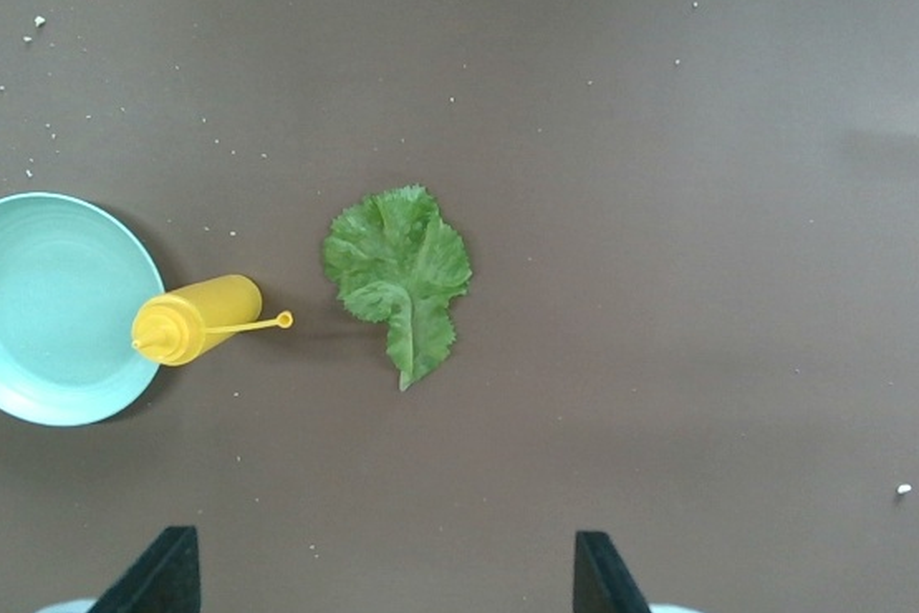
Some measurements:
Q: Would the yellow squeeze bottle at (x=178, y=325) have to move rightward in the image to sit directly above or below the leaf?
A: yes
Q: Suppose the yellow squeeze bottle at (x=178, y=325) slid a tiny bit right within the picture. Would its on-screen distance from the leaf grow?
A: no
